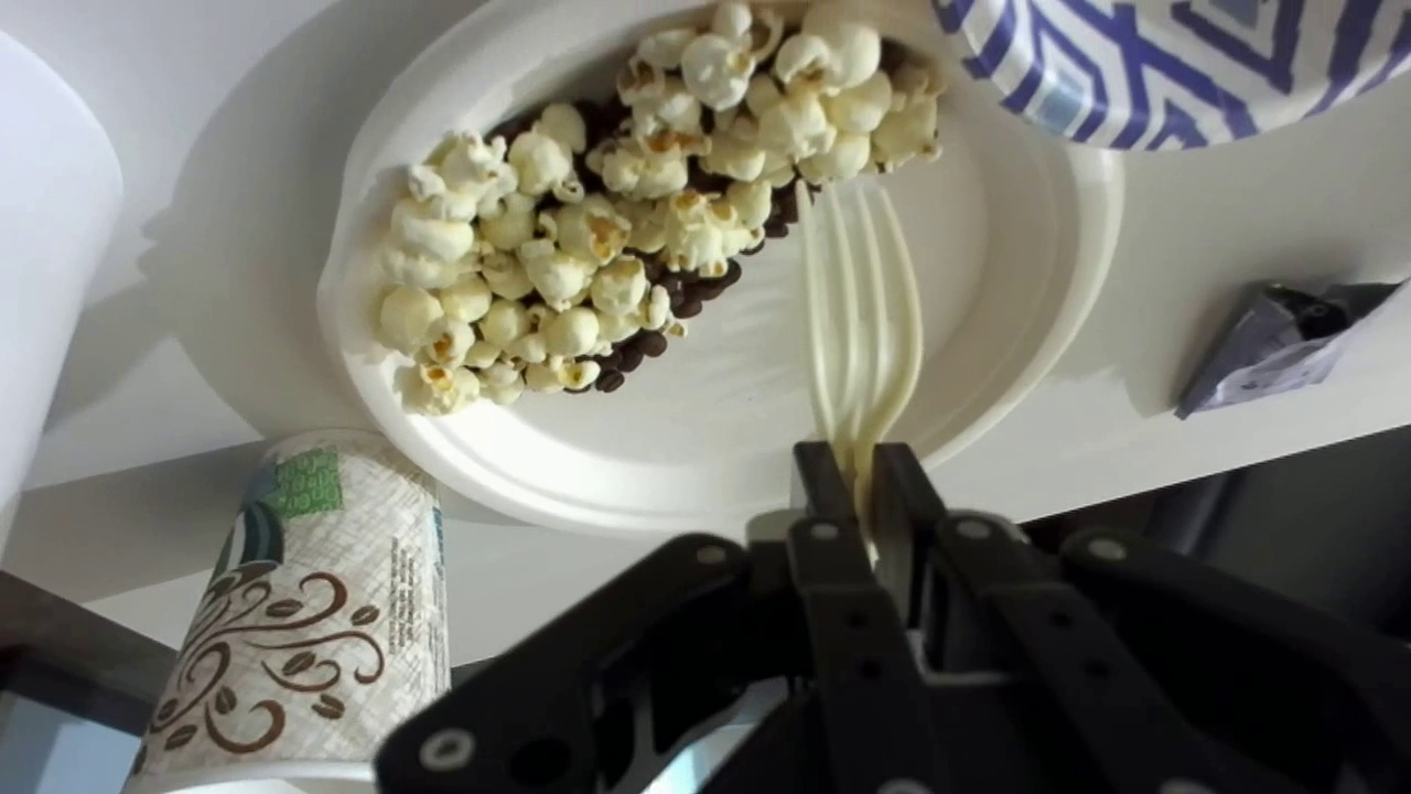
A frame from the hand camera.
Operator: Measure the pale yellow plastic fork @ (862, 331) for me, longest side. In millimetres, please.
Robot: Around 63 mm.
Operator: Looking at the picture, what's the actual width of the pale yellow plastic fork @ (862, 331) (millimetres)?
Robot: Around 24 mm.
Operator: Which one is deeper in the image, the pale yellow plastic fork @ (862, 331) or the white plate @ (728, 420)?
Robot: The white plate.
Operator: How far off is the paper cup @ (309, 619) from whoever took this picture (millimetres)?
Robot: Around 219 mm.
